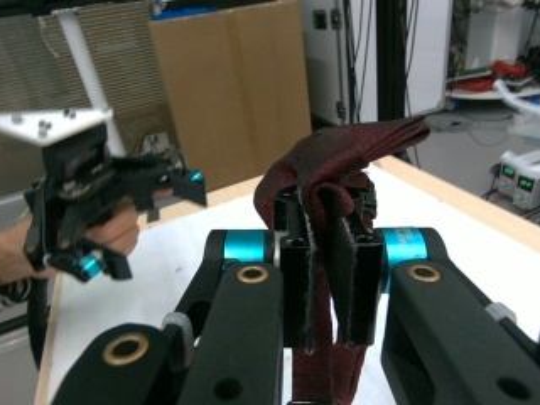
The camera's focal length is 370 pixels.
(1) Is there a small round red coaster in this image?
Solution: No.
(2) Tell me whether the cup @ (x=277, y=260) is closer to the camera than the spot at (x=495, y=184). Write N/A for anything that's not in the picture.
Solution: N/A
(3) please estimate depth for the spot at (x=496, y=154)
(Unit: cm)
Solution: 212.3 cm.
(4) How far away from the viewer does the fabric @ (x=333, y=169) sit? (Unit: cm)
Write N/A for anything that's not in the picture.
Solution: 9.5 cm.
